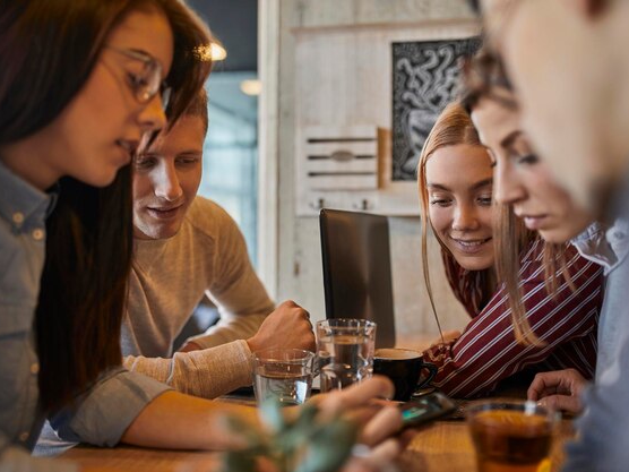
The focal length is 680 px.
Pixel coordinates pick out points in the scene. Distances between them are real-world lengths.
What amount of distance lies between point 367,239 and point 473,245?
32cm

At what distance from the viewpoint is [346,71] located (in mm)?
3292

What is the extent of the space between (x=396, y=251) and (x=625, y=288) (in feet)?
7.12

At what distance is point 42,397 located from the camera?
2.99ft

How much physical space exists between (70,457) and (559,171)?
2.27 ft

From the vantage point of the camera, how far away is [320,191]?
3.28 metres

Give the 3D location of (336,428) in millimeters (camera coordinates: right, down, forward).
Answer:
(16, 141, 498)

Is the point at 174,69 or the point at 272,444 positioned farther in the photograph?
the point at 174,69

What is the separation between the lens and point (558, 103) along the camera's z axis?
549mm

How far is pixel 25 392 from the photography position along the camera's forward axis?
2.71 ft

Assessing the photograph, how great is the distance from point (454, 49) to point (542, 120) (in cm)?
276

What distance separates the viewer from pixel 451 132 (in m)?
1.49

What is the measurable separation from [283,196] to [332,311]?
2023 millimetres

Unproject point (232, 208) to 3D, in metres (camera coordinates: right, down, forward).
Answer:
(-0.44, -0.14, 3.62)

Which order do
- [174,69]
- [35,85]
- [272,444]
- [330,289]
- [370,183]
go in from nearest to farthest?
[272,444] < [35,85] < [174,69] < [330,289] < [370,183]

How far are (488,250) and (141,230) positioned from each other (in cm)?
79

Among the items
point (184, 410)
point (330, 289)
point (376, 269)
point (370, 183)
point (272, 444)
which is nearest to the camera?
point (272, 444)

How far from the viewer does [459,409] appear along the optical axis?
107 centimetres

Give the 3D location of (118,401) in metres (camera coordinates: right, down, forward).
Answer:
(-0.27, 0.23, 0.95)

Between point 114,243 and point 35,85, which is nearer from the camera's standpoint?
point 35,85

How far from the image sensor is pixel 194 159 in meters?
1.53

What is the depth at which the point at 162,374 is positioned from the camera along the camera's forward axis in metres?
1.18

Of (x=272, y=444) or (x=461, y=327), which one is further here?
(x=461, y=327)
